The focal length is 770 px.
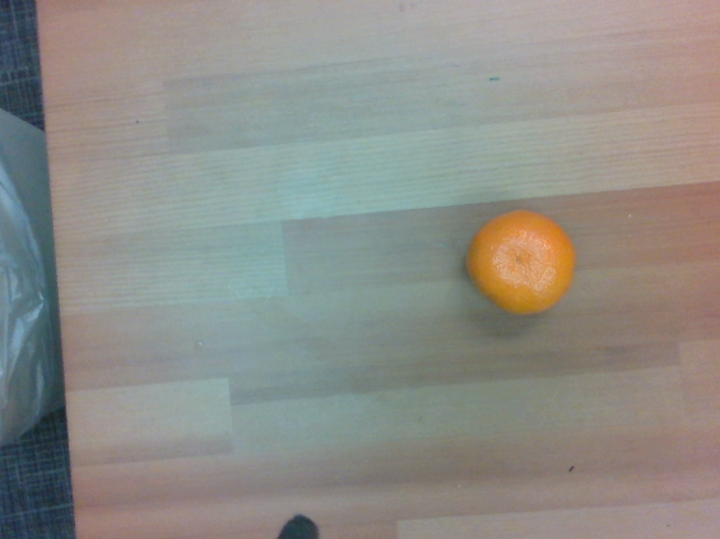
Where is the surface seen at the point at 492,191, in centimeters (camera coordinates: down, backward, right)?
(-4.2, -42.0, 7.2)

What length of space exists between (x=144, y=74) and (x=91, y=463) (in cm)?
21.4

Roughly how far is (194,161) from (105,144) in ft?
0.17

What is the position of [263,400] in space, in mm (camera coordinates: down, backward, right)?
(71, -420, -52)

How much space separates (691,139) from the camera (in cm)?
41.8

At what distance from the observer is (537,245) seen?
1.247 ft

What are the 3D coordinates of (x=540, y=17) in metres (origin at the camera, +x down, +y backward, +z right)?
(-0.138, -0.422, 0.098)

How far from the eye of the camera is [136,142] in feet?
1.40

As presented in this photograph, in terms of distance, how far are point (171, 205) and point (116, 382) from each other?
101mm

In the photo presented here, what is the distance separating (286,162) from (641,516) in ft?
0.87

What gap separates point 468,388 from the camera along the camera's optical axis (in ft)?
1.37

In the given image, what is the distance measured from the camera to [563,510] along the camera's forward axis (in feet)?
1.36

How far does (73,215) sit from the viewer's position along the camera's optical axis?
0.42 meters

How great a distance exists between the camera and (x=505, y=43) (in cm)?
42.2

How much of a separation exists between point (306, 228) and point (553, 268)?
0.435 feet

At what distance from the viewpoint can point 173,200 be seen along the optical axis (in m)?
0.42

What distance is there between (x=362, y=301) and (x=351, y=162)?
0.08 metres

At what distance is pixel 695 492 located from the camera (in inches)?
16.27
